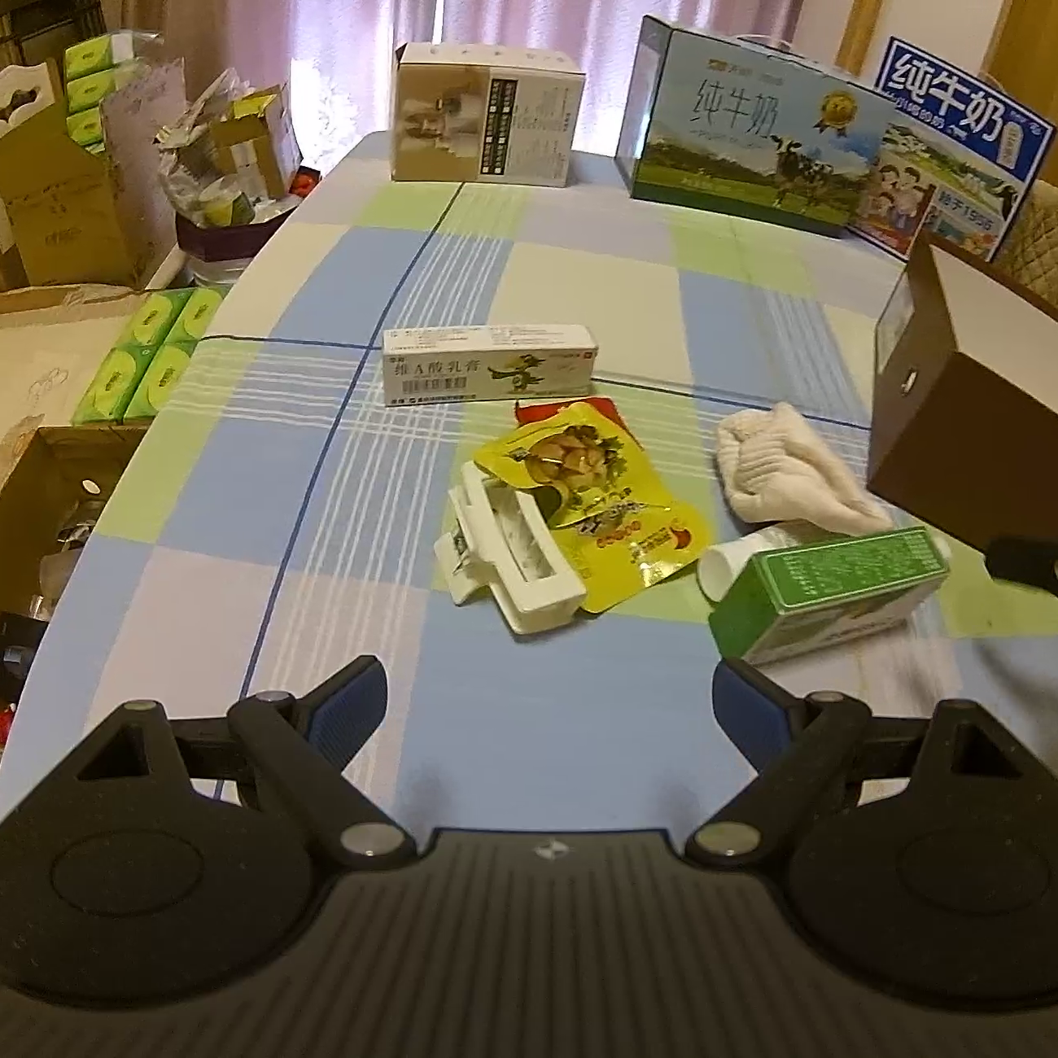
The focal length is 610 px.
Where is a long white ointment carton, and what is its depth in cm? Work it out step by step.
Position in the image: (490, 365)
Edges: (382, 368), (595, 358)
Size in the image = √((595 − 382)² + (368 − 358)²) = 213 px
True size ≈ 12.6 cm
Depth = focal length × true size / size in the image = 610 × 12.6 / 213 = 36.1 cm
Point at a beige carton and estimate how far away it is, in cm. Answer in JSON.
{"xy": [487, 123], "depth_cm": 50.5}
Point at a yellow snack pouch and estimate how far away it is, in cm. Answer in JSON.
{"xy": [592, 489], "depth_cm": 29.6}
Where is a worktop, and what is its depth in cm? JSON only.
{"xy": [487, 245], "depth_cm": 48.1}
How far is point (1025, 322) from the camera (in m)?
0.419
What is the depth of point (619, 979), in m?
0.041
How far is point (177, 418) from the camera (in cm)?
31.8
